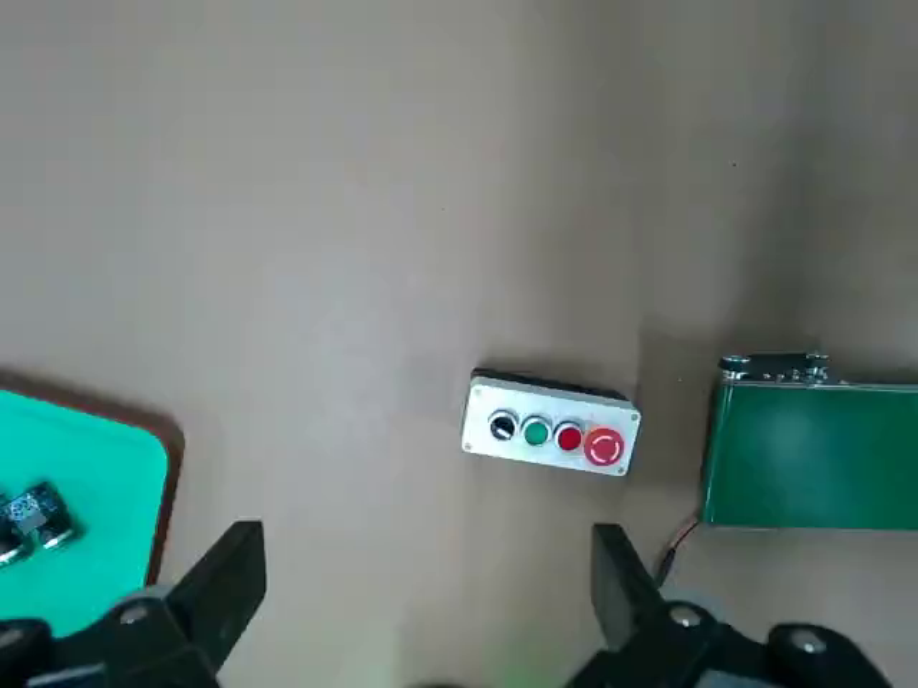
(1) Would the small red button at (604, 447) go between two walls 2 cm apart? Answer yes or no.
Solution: no
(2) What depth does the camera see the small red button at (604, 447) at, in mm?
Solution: 543 mm or so.
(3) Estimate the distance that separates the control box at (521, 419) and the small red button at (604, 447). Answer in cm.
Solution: I'd say 8.5 cm.
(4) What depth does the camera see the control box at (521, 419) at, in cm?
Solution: Looks like 55.2 cm.
